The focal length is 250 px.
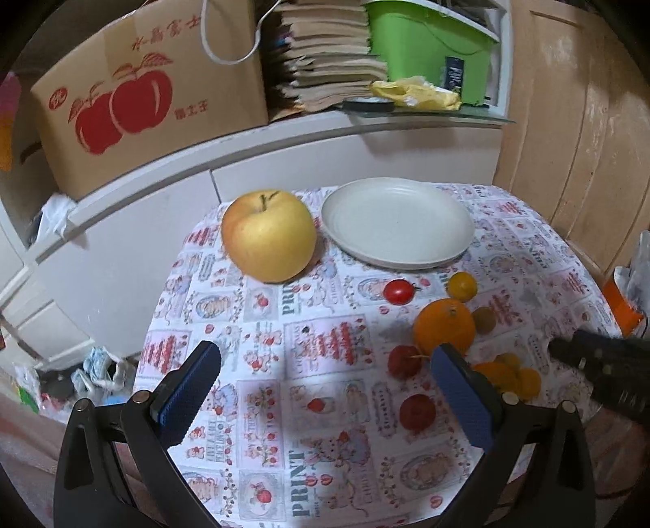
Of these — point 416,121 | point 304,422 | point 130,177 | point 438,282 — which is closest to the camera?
point 304,422

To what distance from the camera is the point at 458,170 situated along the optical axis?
0.588m

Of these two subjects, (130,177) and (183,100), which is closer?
(183,100)

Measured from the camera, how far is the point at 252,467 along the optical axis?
0.131m

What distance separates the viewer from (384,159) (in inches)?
18.38

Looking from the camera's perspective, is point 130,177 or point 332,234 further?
point 130,177

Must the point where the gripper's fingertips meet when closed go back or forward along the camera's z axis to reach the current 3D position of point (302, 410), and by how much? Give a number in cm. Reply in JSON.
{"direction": "forward", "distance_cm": 3.3}

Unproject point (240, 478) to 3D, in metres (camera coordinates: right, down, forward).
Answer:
(-0.059, 0.147, 0.124)

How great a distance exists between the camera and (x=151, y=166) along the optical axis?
0.978ft

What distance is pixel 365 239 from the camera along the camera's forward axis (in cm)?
28.8

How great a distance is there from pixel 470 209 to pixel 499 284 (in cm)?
15.4

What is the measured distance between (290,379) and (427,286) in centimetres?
16.1

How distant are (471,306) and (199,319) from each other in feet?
0.890

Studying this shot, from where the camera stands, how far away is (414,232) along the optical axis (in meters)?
0.292

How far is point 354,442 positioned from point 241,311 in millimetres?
155

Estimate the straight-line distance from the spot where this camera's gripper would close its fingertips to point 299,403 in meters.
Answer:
0.077

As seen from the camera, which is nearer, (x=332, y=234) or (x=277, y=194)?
(x=277, y=194)

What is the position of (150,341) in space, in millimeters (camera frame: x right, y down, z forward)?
(-172, 70, 197)

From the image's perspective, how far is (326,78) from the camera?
37.3 cm

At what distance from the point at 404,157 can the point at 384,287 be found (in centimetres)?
37.5

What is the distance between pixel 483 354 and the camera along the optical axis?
0.180 metres

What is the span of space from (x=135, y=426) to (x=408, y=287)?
22.0 centimetres

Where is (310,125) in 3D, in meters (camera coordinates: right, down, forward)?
(-0.021, -0.238, 0.356)

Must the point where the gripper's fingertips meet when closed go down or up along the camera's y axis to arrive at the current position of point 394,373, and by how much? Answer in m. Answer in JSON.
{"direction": "down", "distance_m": 0.043}

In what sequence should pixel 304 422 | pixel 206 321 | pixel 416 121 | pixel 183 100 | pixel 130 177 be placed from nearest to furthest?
pixel 304 422 → pixel 206 321 → pixel 183 100 → pixel 130 177 → pixel 416 121

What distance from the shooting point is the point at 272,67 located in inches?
14.64

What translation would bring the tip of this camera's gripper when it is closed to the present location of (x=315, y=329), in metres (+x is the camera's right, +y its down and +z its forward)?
(-0.007, 0.015, 0.081)
